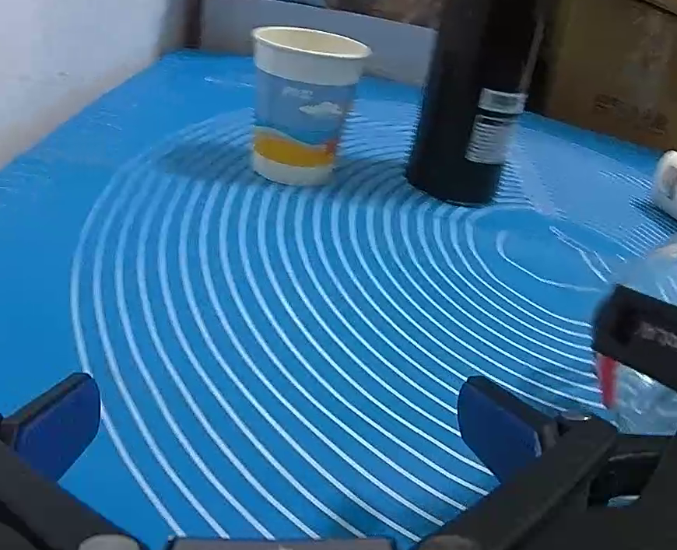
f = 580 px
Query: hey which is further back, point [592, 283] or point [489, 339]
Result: I think point [592, 283].
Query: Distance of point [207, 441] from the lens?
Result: 18.3cm or so.
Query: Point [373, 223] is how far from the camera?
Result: Its depth is about 33.0cm.
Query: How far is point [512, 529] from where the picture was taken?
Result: Depth: 6.7cm.
